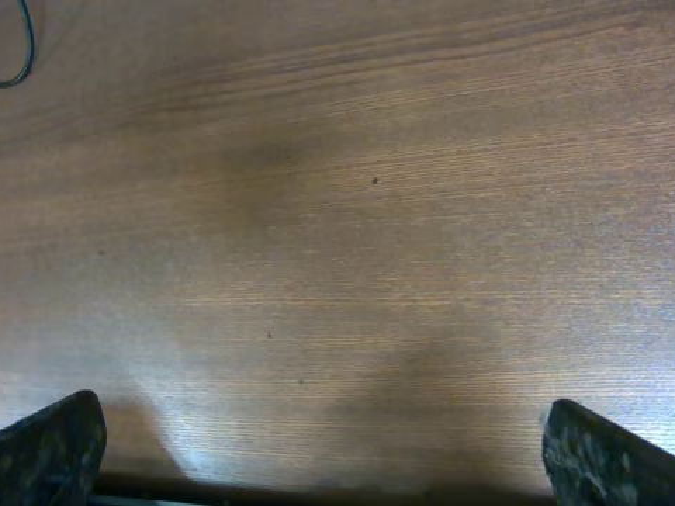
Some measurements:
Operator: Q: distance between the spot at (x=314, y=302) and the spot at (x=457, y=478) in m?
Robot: 0.159 metres.
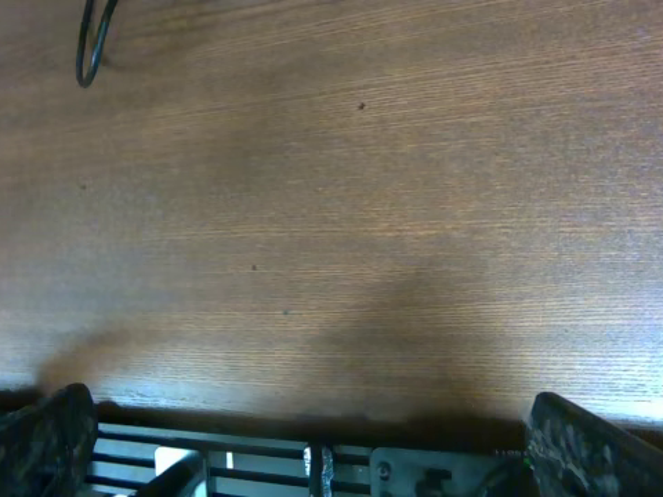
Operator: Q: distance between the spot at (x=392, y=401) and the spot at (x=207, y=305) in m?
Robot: 0.163 metres.
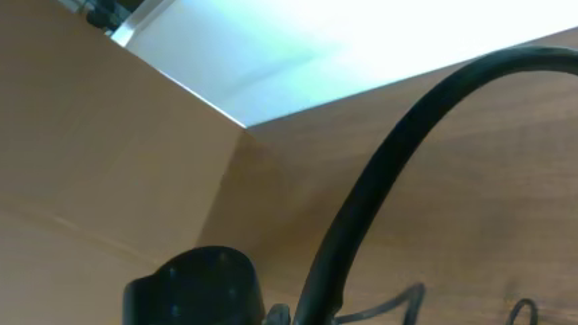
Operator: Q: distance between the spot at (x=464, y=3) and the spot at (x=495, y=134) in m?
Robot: 0.191 metres.
